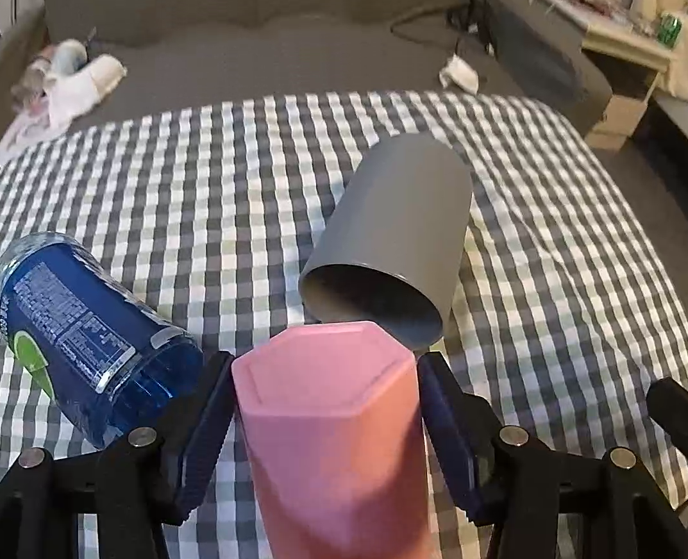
For this image, determine the depth of point (x=199, y=157). In millimeters, please. Use a full sentence. The camera sees point (x=199, y=157) at a depth of 277 millimetres.
Given point (x=83, y=547) and point (x=544, y=422), return the one farther from the camera. Use a full sentence. Depth comparison of point (x=83, y=547) and point (x=544, y=422): the farther is point (x=544, y=422).
At what distance from the camera does point (x=130, y=86) appear in millimeters? Use a full sentence. From the lens, point (x=130, y=86) is about 678 millimetres away.
camera to point (x=297, y=34) distance pls
In millimeters, please. Use a full sentence. From the viewpoint of this photo, point (x=297, y=34) is 802 millimetres away.
